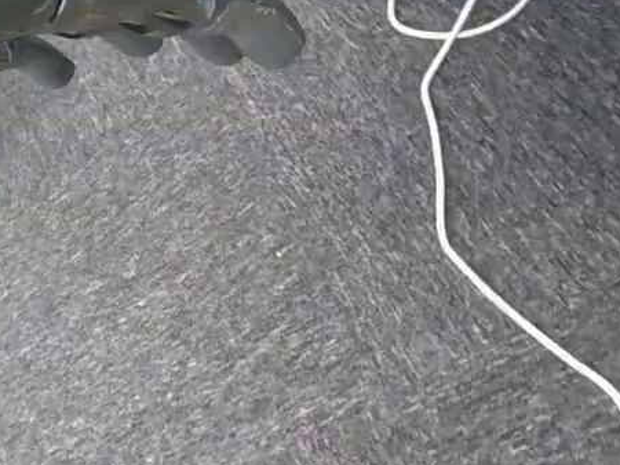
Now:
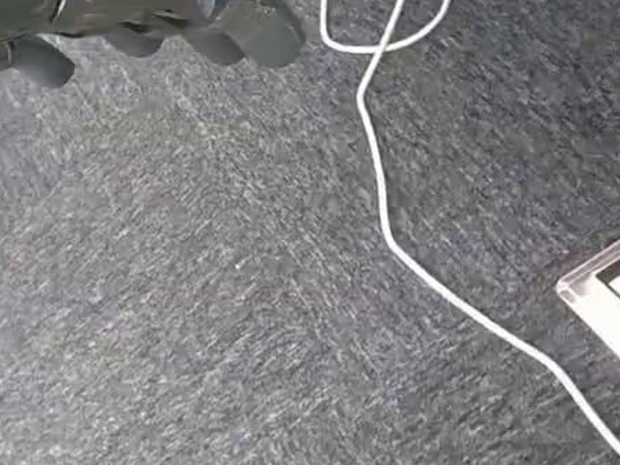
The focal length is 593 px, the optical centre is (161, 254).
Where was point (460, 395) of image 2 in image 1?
[506, 411]
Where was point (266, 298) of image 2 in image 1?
[306, 290]
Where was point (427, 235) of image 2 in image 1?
[485, 240]
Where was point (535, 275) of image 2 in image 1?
[601, 293]
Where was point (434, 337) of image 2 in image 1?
[483, 348]
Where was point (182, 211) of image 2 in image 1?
[224, 192]
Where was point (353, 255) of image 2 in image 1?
[403, 254]
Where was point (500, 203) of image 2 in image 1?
[570, 213]
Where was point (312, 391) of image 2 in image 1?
[347, 390]
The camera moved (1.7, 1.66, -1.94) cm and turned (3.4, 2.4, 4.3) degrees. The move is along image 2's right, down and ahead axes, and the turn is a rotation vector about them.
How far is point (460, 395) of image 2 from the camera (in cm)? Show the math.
Same point in image 1: (506, 411)
Lens distortion: small
With the camera's turn undone = (506, 411) rotated by (-3.4, -2.4, -4.3) degrees = (491, 420)
Disparity in x = 491 - 460 = 31 px
Pixels from centre = 491 - 161 = 330 px
Depth = (focal length * move right - pixels from centre * move ahead) / disparity = (593 * 1.7 - 330 * (-1.94)) / 31 = (1008.1 - (-640.2)) / 31 = 1648.3 / 31 = 53.2 cm
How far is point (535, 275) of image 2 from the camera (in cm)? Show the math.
Same point in image 1: (601, 293)
Lens distortion: too large to triangulate
Depth: about 51.8 cm
